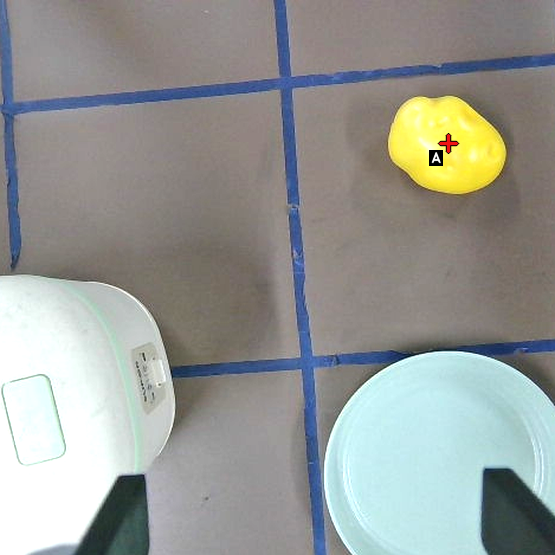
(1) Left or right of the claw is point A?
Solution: right
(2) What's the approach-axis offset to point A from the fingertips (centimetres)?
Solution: 27.2cm
